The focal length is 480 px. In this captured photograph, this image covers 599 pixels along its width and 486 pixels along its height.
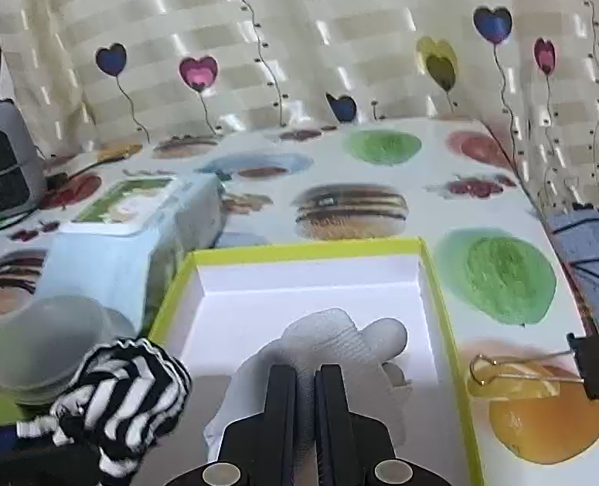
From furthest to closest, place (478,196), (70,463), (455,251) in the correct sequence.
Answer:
1. (478,196)
2. (455,251)
3. (70,463)

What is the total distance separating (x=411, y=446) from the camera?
0.659ft

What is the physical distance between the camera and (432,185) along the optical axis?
414 mm

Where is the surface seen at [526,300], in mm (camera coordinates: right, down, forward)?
(144, 35, 276)

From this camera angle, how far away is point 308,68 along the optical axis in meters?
0.591

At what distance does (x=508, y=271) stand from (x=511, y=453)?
0.470ft

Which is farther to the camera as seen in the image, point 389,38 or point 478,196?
point 389,38

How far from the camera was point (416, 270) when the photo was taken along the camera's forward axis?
0.973 ft

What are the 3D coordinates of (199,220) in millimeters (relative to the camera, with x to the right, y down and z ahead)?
(-72, -16, 339)

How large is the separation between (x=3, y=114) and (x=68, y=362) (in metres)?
0.361

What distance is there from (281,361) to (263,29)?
55.1 cm

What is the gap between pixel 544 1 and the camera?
1.588 ft

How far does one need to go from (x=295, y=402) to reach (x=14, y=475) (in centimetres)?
8.2

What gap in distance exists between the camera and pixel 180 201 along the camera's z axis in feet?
1.042

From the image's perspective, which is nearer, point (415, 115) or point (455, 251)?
point (455, 251)

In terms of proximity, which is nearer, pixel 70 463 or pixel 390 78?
pixel 70 463

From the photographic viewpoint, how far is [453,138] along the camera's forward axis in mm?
492

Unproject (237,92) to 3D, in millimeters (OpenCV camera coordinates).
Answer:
(-83, -202, 614)

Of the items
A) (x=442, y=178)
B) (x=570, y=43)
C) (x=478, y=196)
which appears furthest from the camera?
(x=570, y=43)

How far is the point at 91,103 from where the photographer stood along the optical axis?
623 millimetres

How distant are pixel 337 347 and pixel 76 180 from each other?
20.25 inches

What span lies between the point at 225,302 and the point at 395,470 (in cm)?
23.8

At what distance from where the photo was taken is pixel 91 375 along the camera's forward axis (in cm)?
14.3
